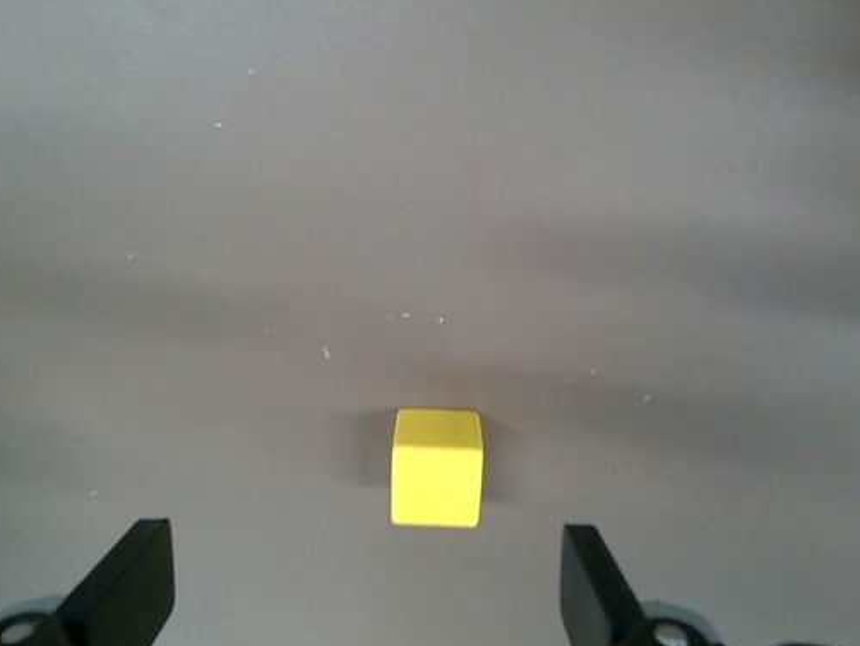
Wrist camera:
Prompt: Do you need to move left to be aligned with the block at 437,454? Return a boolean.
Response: False

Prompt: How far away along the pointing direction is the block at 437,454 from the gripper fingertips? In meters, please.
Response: 0.198 meters

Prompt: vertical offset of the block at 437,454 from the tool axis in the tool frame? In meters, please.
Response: Down 0.049 meters

